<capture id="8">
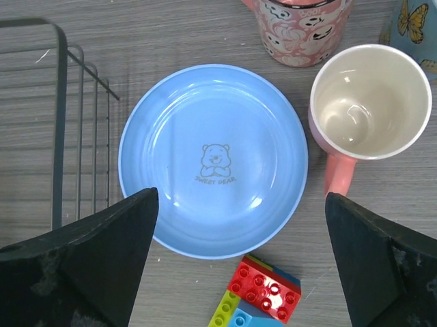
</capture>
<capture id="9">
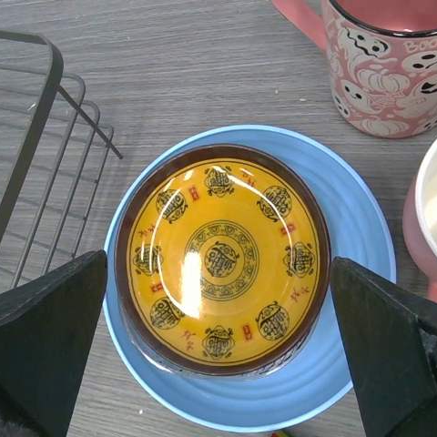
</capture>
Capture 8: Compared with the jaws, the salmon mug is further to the right in the image.
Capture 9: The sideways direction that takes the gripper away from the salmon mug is left.
